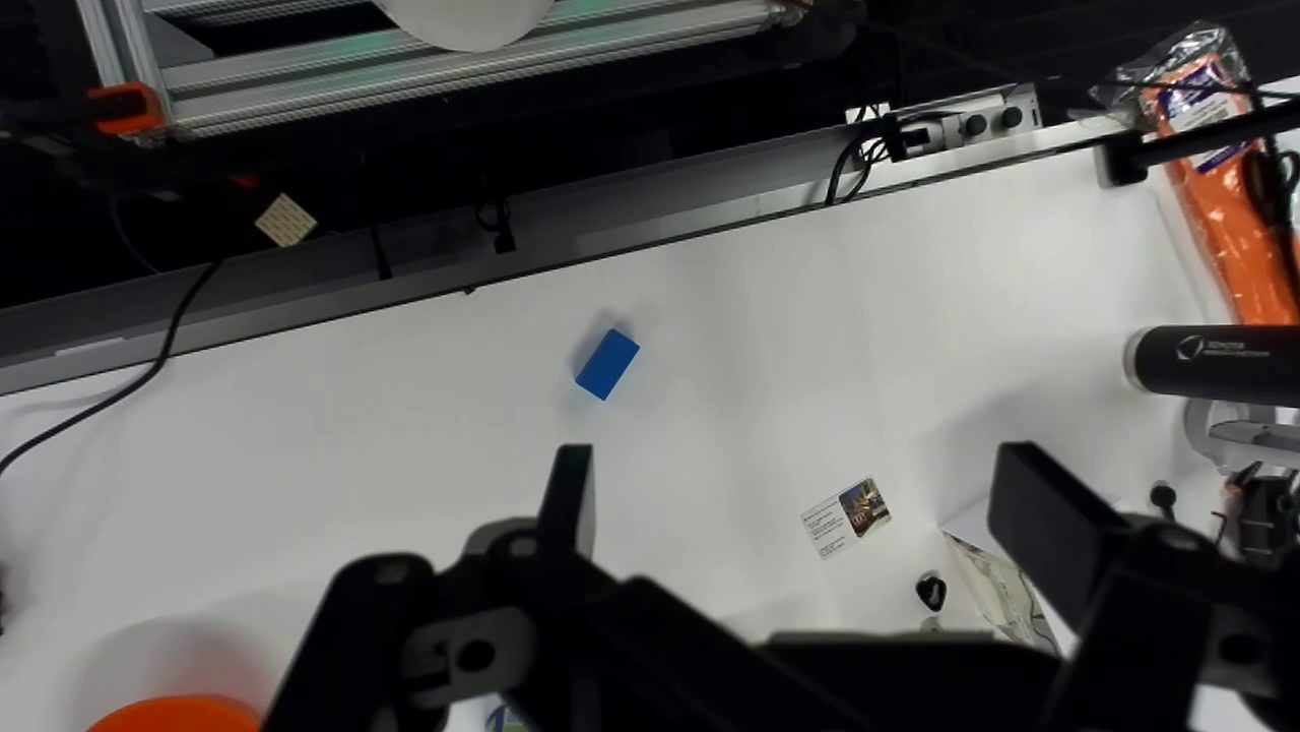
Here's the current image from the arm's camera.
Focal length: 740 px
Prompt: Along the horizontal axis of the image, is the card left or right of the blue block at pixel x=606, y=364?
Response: right

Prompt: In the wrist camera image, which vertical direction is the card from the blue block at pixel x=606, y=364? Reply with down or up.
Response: down

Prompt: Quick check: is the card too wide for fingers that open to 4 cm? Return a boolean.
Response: true

